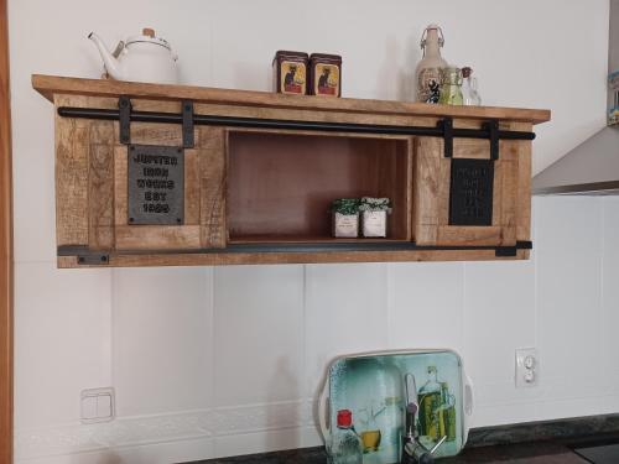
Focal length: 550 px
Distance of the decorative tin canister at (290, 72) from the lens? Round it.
The z-distance from the camera to the decorative tin canister at (290, 72) is 1.3m.

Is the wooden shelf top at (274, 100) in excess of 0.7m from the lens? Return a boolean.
true

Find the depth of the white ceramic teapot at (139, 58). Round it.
Measured from the camera, the white ceramic teapot at (139, 58) is 1.2m away.

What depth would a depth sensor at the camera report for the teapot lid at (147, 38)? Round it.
The camera sees the teapot lid at (147, 38) at a depth of 1.2m.

